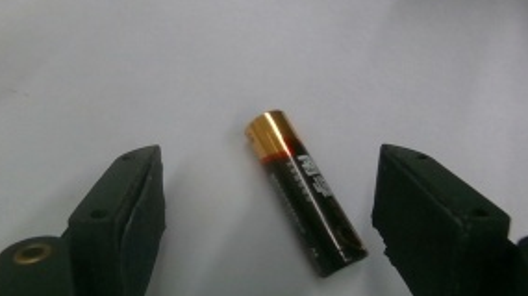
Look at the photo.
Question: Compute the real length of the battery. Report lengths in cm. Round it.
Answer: 5 cm.

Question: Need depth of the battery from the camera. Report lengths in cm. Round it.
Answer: 11 cm.

